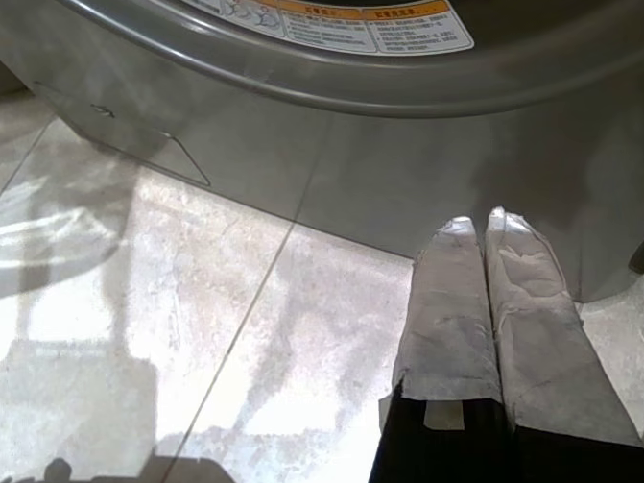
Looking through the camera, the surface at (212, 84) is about 19 in away.
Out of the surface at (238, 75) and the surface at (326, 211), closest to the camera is the surface at (238, 75).
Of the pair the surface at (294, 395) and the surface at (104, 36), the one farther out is the surface at (294, 395).
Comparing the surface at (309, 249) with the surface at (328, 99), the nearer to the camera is the surface at (328, 99).
